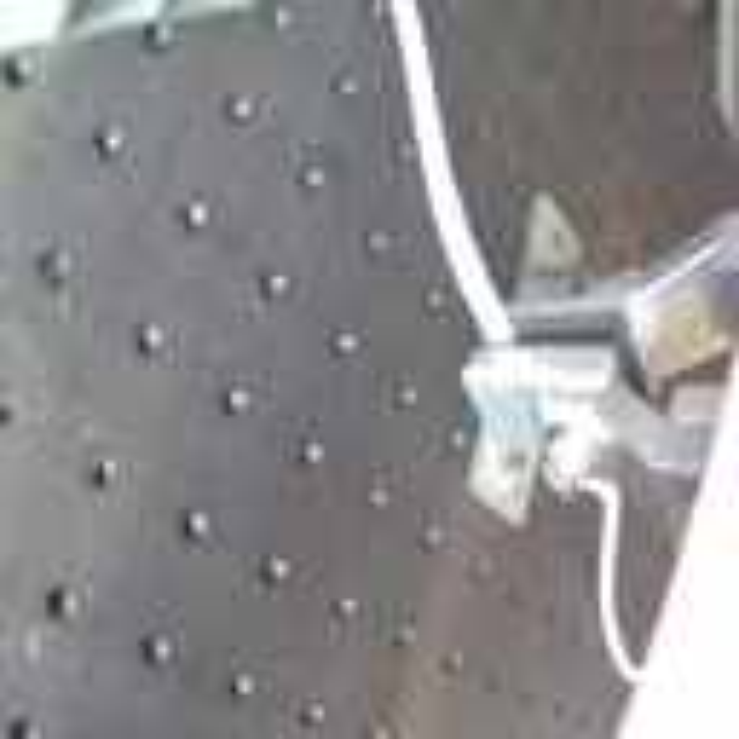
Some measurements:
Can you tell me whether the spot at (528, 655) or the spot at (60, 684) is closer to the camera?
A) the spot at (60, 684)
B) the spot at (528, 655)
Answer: A)
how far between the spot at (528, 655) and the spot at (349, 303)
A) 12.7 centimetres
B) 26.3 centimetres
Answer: A)
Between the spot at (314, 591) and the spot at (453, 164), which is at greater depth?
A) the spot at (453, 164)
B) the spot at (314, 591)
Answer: A)
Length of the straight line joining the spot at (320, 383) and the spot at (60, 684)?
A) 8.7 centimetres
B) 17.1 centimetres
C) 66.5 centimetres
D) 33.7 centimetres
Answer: A)
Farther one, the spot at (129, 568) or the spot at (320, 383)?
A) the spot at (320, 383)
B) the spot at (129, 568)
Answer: A)
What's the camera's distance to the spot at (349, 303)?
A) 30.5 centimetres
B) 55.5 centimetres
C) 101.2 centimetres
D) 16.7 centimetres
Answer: D)
